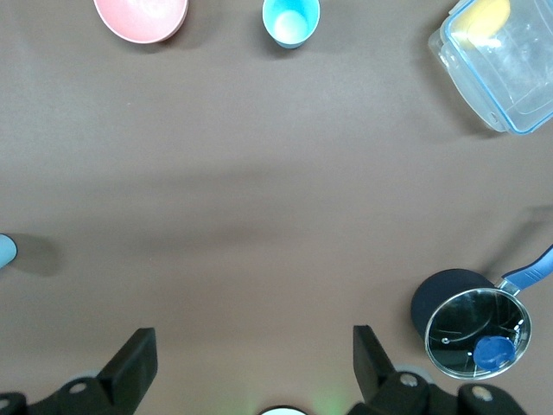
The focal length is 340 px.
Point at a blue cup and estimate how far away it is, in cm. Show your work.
Location: (290, 21)
Edge pixels: (264, 24), (317, 24)
Size in the image = 317 − 264 = 53 px
True size ≈ 7.6 cm
Distance = focal length × true size ÷ size in the image = 340 × 7.6 ÷ 53 = 48.8 cm
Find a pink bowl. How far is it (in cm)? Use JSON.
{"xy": [136, 21], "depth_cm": 50.7}
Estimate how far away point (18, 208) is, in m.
0.60
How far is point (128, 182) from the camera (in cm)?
58.6
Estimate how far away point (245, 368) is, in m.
0.67
